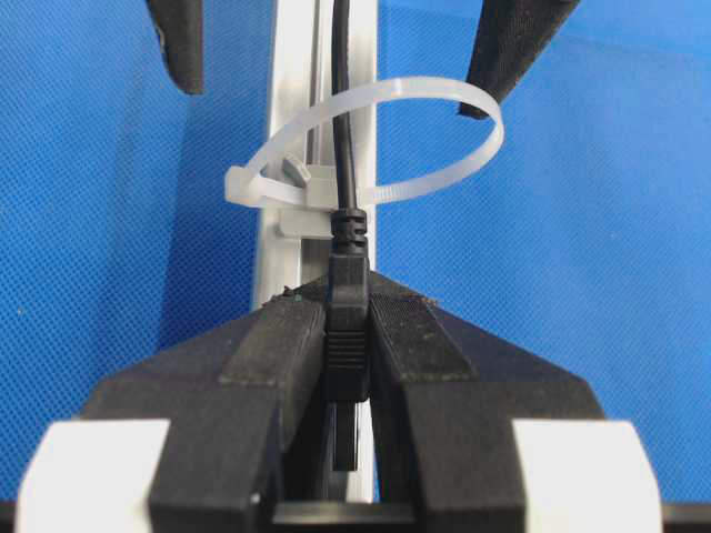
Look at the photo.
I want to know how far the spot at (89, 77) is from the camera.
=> ~8.2 in.
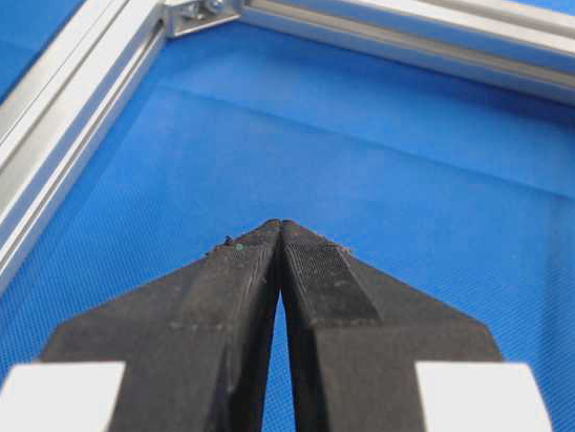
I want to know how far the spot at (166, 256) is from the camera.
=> ~9.6 in.
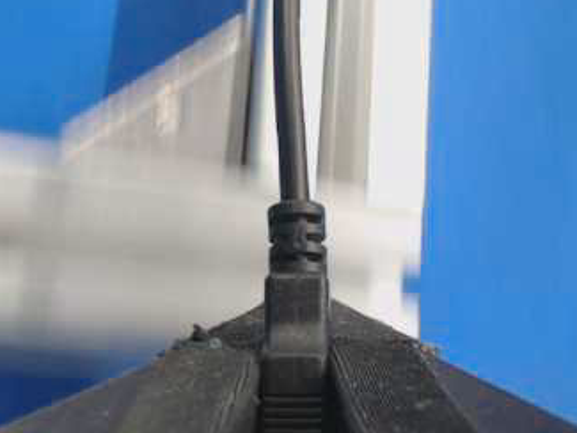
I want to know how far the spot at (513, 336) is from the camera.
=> ~8.3 in.
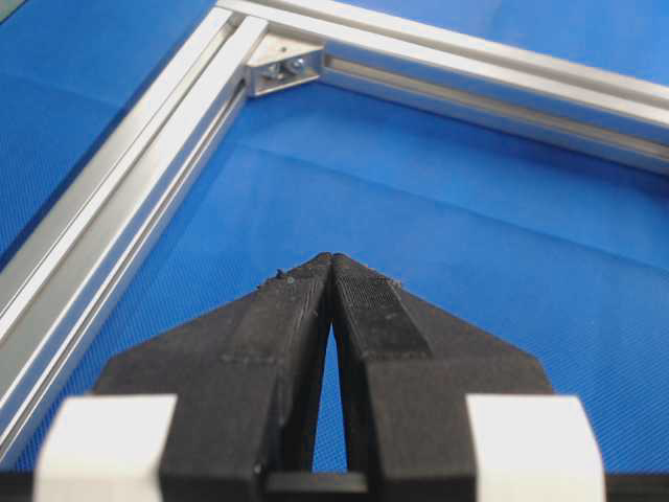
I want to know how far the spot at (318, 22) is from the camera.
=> ~12.8 in.
